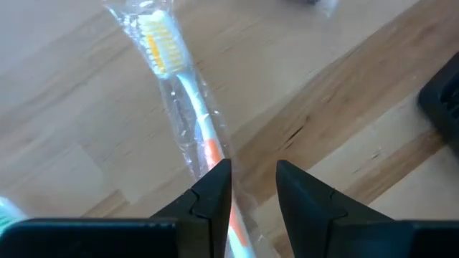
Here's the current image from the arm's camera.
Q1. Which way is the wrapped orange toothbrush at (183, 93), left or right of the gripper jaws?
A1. left

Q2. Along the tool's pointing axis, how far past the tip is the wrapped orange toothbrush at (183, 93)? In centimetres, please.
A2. 2.4 cm

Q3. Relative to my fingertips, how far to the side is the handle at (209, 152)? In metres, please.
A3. 0.022 m left

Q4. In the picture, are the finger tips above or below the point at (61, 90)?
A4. below

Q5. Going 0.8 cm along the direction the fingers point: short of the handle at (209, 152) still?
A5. yes

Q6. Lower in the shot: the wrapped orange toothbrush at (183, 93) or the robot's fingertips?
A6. the robot's fingertips

